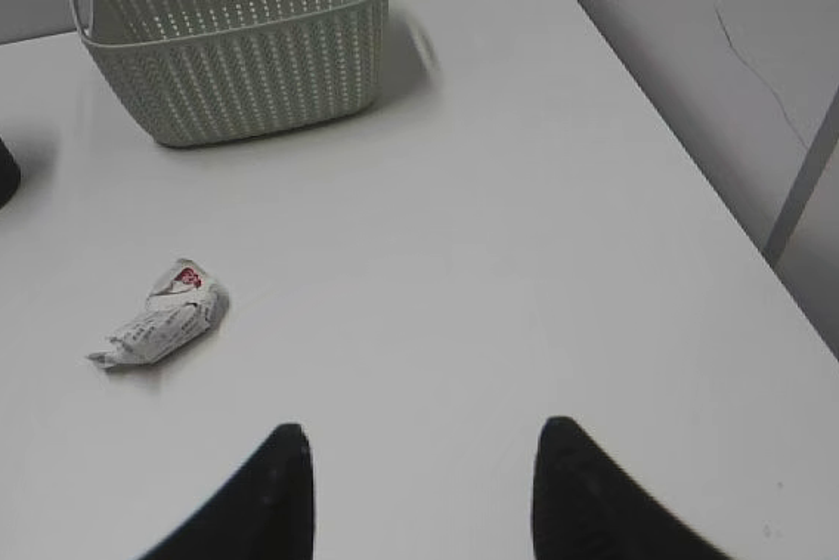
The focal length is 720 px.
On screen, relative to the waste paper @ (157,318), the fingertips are lower.
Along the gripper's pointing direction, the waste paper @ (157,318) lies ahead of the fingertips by 10.0 in.
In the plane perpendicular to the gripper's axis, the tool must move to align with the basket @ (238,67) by 4.3 in left and 1.3 in up.
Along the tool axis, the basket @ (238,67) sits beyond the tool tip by 14.9 in.
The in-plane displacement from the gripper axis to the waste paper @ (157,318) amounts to 5.4 in left and 3.2 in down.
